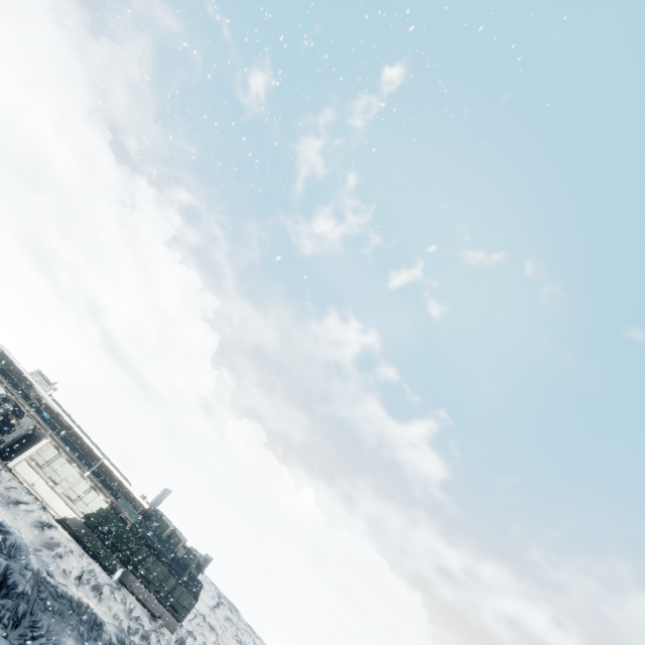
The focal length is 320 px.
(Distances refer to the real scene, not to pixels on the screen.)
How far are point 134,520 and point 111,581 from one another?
4.00 meters

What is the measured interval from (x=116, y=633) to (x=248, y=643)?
41017 mm

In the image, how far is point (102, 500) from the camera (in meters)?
25.9

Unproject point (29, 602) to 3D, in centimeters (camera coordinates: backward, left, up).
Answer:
(-1158, 1051, -1004)

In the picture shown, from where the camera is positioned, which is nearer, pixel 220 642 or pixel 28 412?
pixel 28 412

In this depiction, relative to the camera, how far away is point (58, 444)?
25750 mm

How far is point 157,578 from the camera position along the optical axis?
26.4 m

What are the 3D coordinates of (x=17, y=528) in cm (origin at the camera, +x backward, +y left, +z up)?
(-1917, 1812, -1225)

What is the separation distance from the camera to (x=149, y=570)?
26219mm

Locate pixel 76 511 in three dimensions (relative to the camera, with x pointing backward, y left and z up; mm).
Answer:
(-24828, 18970, -14548)

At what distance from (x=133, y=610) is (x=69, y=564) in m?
7.62

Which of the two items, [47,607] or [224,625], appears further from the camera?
[224,625]

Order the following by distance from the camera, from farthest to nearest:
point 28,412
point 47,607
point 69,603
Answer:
point 28,412 → point 69,603 → point 47,607

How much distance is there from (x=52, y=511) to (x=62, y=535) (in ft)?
8.19

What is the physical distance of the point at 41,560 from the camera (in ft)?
60.3

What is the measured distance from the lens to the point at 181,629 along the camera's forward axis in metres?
28.5

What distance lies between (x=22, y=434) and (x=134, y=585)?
14.6 m

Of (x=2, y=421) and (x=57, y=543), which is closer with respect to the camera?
(x=57, y=543)

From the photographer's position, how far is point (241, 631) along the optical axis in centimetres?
4553

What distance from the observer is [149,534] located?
26.8 metres

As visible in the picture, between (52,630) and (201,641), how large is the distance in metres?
28.1

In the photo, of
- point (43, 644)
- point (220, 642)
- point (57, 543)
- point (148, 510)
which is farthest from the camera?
point (220, 642)

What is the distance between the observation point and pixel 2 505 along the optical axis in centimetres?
1958
